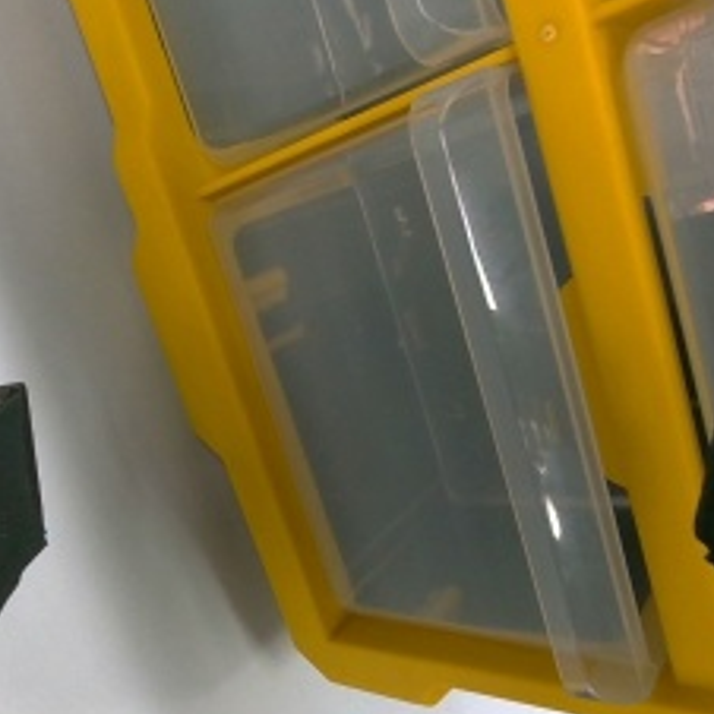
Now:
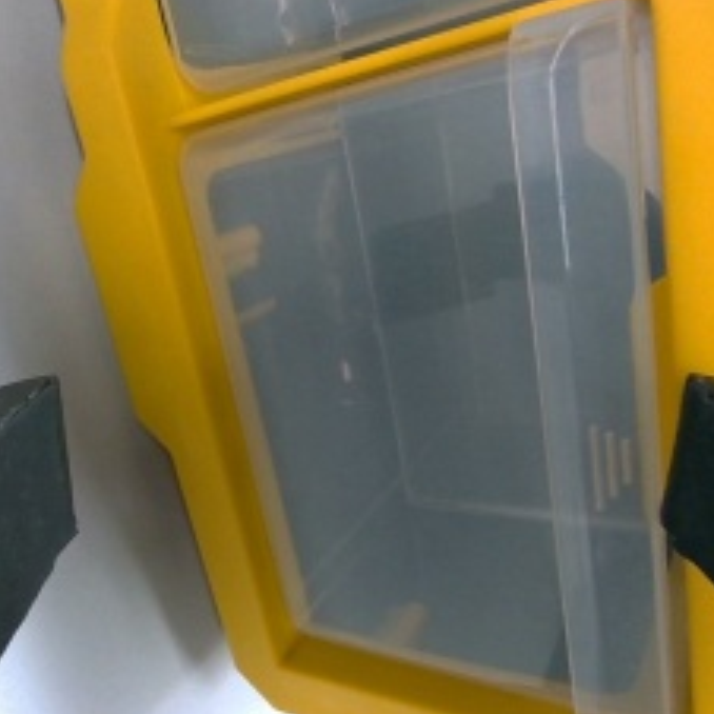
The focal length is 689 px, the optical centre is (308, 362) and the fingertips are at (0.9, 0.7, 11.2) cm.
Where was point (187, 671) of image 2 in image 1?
[255, 650]
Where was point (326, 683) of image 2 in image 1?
[373, 652]
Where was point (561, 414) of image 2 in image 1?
[499, 405]
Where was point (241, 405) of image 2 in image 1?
[277, 417]
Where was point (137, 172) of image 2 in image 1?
[175, 234]
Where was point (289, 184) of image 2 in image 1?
[301, 230]
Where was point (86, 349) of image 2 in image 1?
[152, 380]
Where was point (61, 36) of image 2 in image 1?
[113, 137]
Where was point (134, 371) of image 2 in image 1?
[188, 394]
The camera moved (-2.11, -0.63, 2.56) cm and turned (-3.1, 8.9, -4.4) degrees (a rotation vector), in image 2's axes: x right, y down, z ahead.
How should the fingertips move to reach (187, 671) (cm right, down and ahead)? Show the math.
In image 1: (255, 650)
Lens distortion: small
Corrected for the turn = (255, 650) rotated by (3.1, -8.9, 4.4) degrees = (127, 605)
Disparity in y = 605 - 671 = -66 px
Pixels from centre = 605 - 362 = 243 px
Depth = (focal length · move down - pixels from centre · move ahead) / disparity = (689 · (-0.63) - 243 · 2.56) / (-66) = (-434.07 - 622.08) / (-66) = -1056.15 / (-66) = 16.0 cm
Right of the camera = (x - centre x) · depth / focal length = (187 - 308) · 16.0 / 689 = -2.8 cm
Down from the camera = (y - centre y) · depth / focal length = (671 - 362) · 16.0 / 689 = 7.2 cm
From the fingertips = (right, down, depth) - fingertips = (-2.8, 7.2, 16.0) - (0.9, 0.7, 11.2) = (-3.7, 6.5, 4.8) cm
Is that point where the fingertips would close? no
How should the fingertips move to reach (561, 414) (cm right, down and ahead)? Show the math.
In image 1: (499, 405)
Lens distortion: small
Corrected for the turn = (499, 405) rotated by (3.1, -8.9, 4.4) degrees = (385, 377)
Disparity in x = 385 - 561 = -176 px
Pixels from centre = 385 - 308 = 77 px
Depth = (focal length · move right - pixels from centre · move ahead) / disparity = (689 · (-2.11) - 77 · 2.56) / (-176) = (-1453.79 - 197.12) / (-176) = -1650.91 / (-176) = 9.4 cm
Right of the camera = (x - centre x) · depth / focal length = (561 - 308) · 9.4 / 689 = 3.5 cm
Down from the camera = (y - centre y) · depth / focal length = (414 - 362) · 9.4 / 689 = 0.7 cm
From the fingertips = (right, down, depth) - fingertips = (3.5, 0.7, 9.4) - (0.9, 0.7, 11.2) = (2.6, 0.0, -1.8) cm
Is that point where the fingertips would close? maybe
